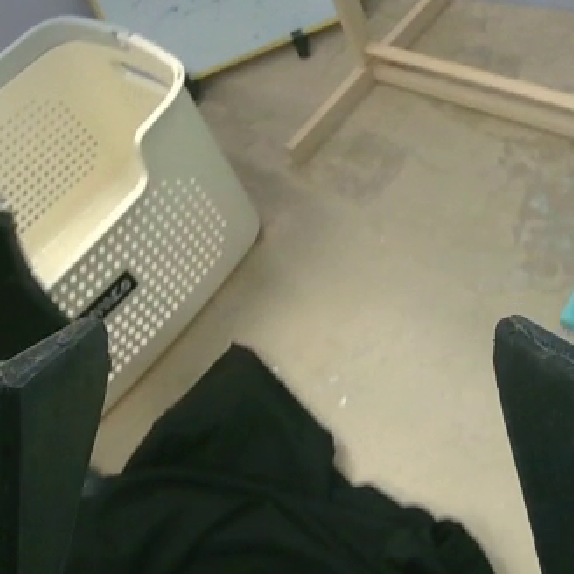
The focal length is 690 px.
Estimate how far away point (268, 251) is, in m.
0.667
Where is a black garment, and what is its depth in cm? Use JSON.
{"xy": [230, 511], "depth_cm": 46.6}
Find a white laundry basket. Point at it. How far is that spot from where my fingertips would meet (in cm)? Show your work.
Where the fingertips would meet: at (300, 330), depth ≈ 15.0 cm
White laundry basket: at (81, 125), depth ≈ 74.8 cm
Ahead = object depth - fingertip depth = 74.8 - 15.0 = 59.8 cm
Right of the fingertips ≈ -24.4 cm
Down from the fingertips ≈ -16.1 cm
Total distance = sqrt(ahead^2 + right^2 + down^2) = sqrt(59.8^2 + (-24.4)^2 + (-16.1)^2) = 66.6 cm
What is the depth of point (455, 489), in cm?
47.8
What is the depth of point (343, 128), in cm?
72.9
